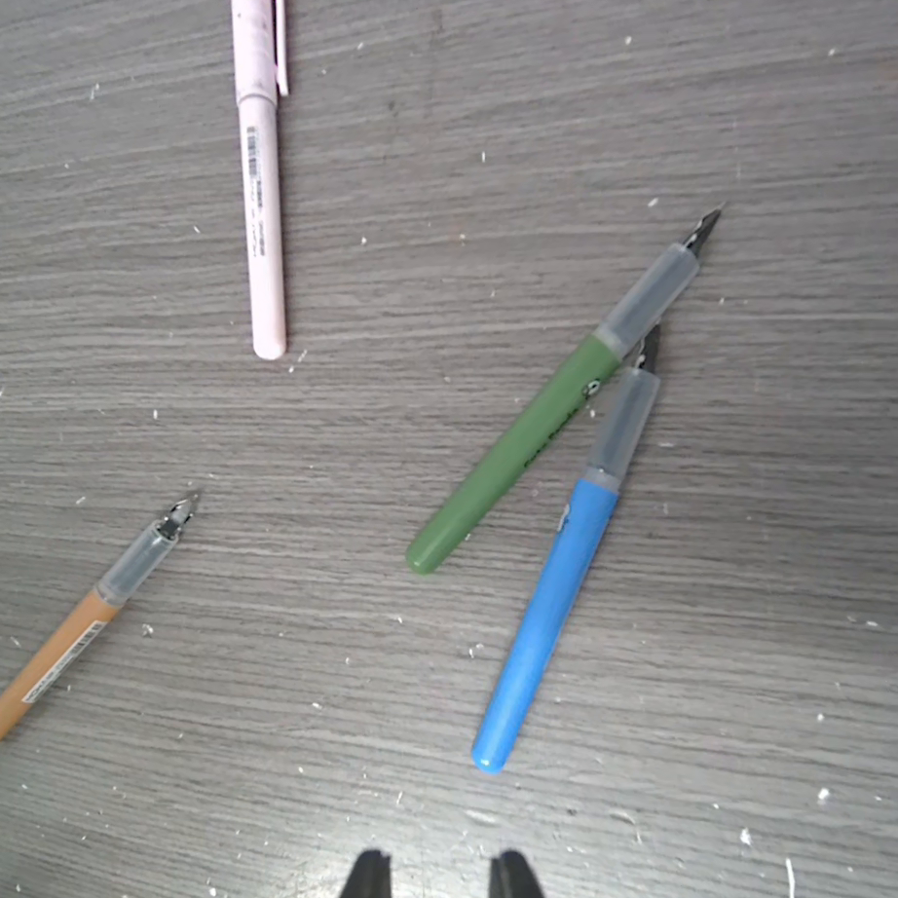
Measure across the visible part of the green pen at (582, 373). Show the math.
True size ~ 12.0 cm
Edges: (410, 566), (711, 230)
Size in pixels = sqrt((711 - 410)**2 + (566 - 230)**2) = 451 px
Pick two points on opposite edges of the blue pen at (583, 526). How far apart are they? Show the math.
True size ~ 12.2 cm
Edges: (487, 772), (660, 329)
Size in pixels = sqrt((660 - 487)**2 + (772 - 329)**2) = 476 px
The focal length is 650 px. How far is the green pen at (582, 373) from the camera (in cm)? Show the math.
Depth = focal length * true size / size in pixels = 650 * 12.0 / 451 = 17.3 cm
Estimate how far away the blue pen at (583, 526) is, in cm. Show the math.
Depth = focal length * true size / size in pixels = 650 * 12.2 / 476 = 16.7 cm
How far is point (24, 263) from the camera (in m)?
0.259
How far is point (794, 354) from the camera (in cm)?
17.1
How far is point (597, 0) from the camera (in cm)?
19.4
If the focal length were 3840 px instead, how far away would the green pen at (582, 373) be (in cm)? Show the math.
Depth = focal length * true size / size in pixels = 3840 * 12.0 / 451 = 102.2 cm
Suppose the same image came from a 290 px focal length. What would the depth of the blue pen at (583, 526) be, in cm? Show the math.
Depth = focal length * true size / size in pixels = 290 * 12.2 / 476 = 7.4 cm
